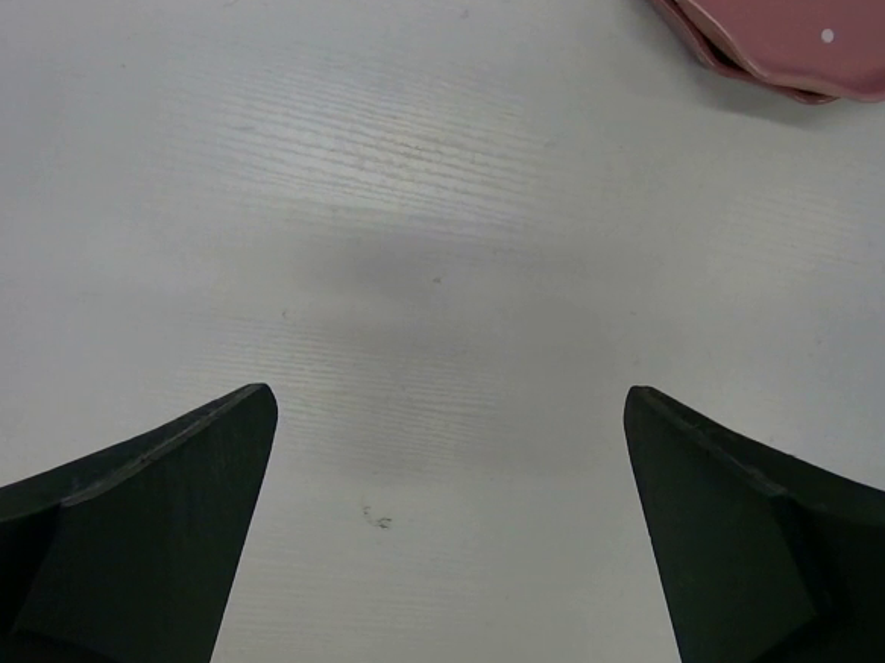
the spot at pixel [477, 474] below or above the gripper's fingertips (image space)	Below.
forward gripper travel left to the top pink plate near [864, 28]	18.7 centimeters.
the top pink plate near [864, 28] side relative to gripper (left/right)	Right.
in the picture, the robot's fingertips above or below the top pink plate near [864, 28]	Below.
